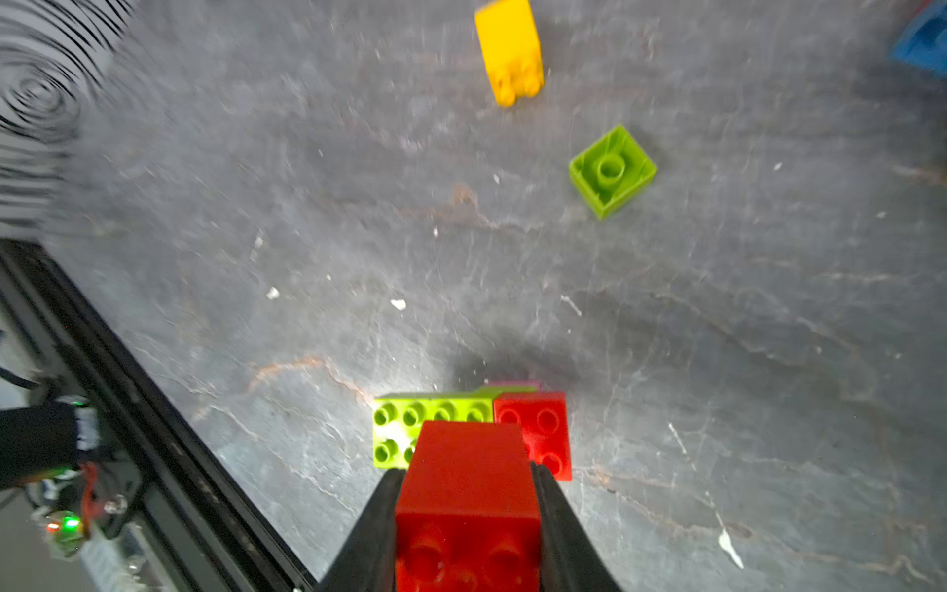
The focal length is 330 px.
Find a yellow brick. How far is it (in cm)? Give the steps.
Position in the image: (504, 19)
Endpoints: (483, 57), (539, 45)
Size in the image = sqrt((539 - 483)^2 + (57 - 45)^2) = 57 px
Physical size ≈ 3.2 cm
Distance from the camera = focal length * physical size / size in the image = 330 * 3.2 / 57 = 18.5 cm
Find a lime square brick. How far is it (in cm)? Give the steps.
Position in the image: (613, 171)
Endpoints: (592, 145), (632, 199)
Size in the image = sqrt((632 - 592)^2 + (199 - 145)^2) = 67 px
Physical size ≈ 3.5 cm
Distance from the camera = focal length * physical size / size in the image = 330 * 3.5 / 67 = 17.2 cm
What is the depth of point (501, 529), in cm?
6.8
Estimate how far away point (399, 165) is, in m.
0.246
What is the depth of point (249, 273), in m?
0.283
